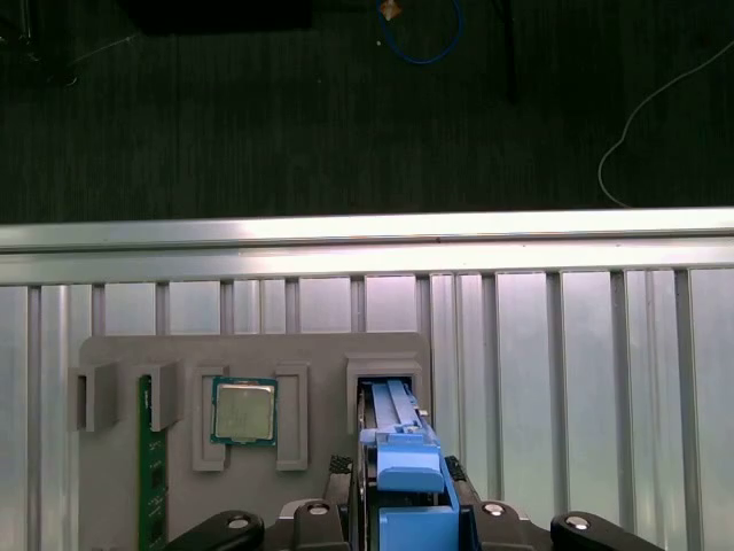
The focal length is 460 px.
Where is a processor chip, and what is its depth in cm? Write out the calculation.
Location: (243, 401)
Edge pixels: (243, 445), (245, 379)
Span in pixels = sqrt((245 - 243)^2 + (445 - 379)^2) = 66 px
True span: about 3.6 cm
Distance from the camera = focal length * true span / span in pixels = 460 * 3.6 / 66 = 25.1 cm
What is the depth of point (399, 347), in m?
0.27
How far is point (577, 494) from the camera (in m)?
0.27
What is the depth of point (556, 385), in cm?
27.3
